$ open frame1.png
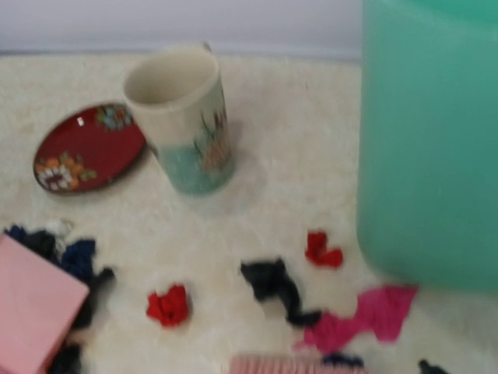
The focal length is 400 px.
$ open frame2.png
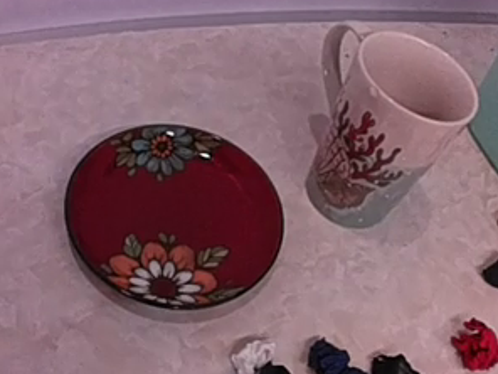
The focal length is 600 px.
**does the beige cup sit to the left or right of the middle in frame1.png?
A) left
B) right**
A)

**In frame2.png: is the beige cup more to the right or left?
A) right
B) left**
A)

